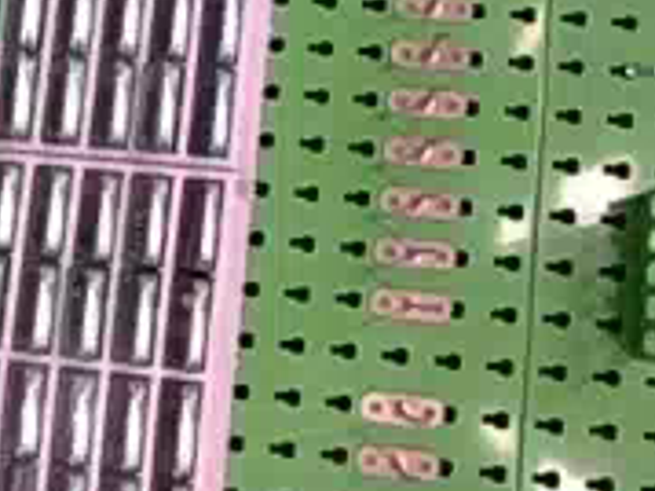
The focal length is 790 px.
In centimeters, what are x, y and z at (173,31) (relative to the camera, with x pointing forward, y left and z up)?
(63.7, 12.8, 17.7)

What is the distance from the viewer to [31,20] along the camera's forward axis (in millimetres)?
637

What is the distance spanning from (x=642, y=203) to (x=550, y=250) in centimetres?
8.8

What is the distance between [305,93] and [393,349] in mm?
252

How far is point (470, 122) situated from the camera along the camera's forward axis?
0.731m

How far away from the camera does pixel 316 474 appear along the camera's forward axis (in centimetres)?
74.1

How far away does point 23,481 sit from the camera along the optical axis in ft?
2.026

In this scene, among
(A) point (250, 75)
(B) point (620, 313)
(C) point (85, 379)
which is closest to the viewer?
(C) point (85, 379)

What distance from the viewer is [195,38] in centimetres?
63.6

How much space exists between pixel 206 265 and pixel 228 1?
0.221 m

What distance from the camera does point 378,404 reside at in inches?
29.28

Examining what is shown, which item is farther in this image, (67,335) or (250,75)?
(250,75)

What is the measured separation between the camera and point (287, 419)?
0.747m

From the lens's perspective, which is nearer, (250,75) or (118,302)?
(118,302)

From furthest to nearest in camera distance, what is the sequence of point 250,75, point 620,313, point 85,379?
1. point 620,313
2. point 250,75
3. point 85,379

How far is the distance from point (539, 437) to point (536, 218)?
197 millimetres

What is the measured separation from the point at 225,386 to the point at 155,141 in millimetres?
227

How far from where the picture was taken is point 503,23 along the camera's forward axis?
73.8 centimetres

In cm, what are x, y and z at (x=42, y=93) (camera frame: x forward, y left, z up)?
(63.5, 23.8, 12.6)

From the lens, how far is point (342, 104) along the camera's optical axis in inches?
28.91

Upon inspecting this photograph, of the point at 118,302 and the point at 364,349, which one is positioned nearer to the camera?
the point at 118,302

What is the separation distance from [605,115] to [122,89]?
431 mm

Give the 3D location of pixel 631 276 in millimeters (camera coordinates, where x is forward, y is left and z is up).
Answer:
(724, -266, -26)
